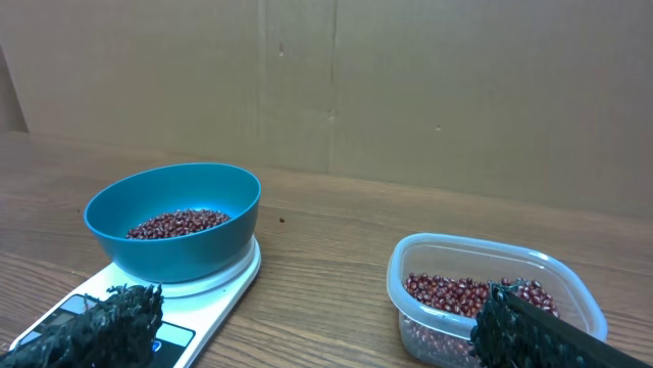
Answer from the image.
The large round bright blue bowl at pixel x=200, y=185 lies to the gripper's left.
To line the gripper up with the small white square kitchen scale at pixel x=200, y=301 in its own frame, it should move 117 millimetres left and 160 millimetres down.
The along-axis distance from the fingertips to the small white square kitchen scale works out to 164 millimetres.
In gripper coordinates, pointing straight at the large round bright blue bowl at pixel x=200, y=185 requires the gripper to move down.
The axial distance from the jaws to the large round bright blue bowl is 301 millimetres.
